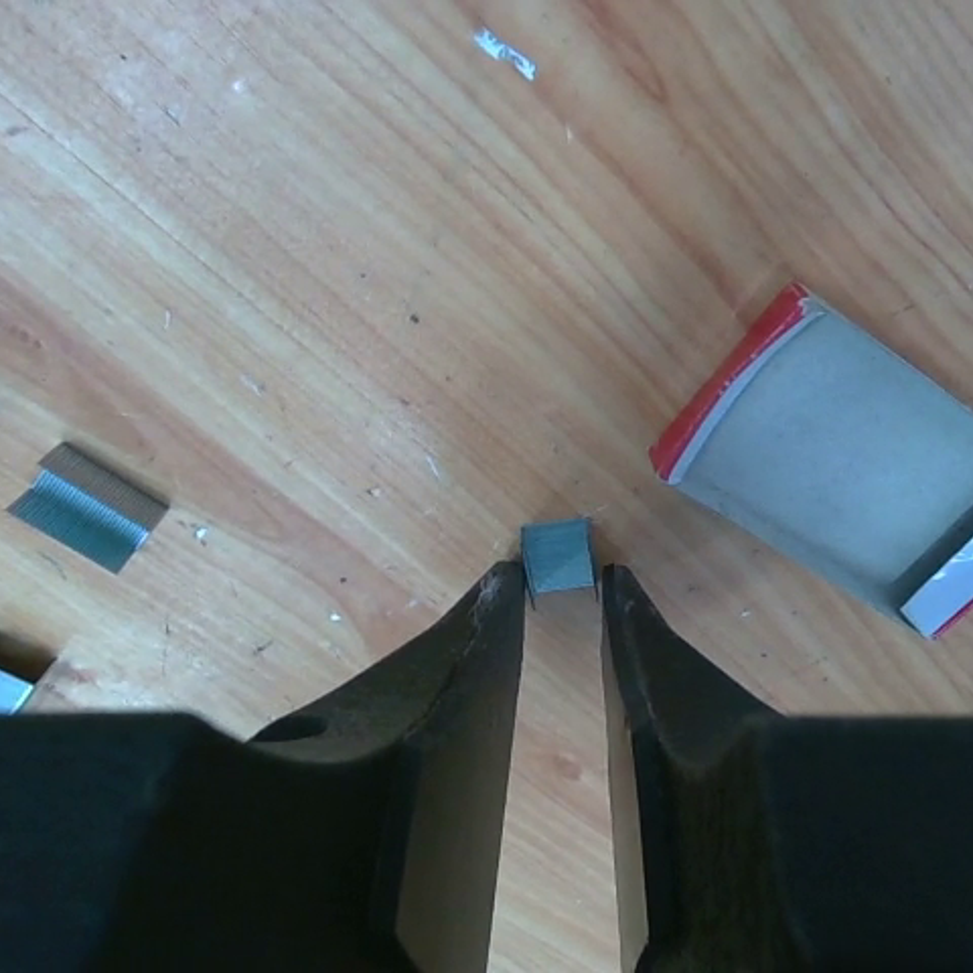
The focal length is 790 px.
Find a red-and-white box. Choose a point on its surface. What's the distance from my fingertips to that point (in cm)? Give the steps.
Where the fingertips would meet: at (559, 585), depth ≈ 14.9 cm
Red-and-white box: at (817, 440), depth ≈ 13.7 cm
Forward = object depth - fingertip depth = 13.7 - 14.9 = -1.2 cm
Right of the fingertips ≈ 4.5 cm
Down from the fingertips ≈ -2.7 cm
Distance = √(forward² + right² + down²) = √((-1.2)² + 4.5² + (-2.7)²) = 5.4 cm
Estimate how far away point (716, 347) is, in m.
0.131
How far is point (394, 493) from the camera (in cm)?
14.3
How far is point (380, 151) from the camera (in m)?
0.114
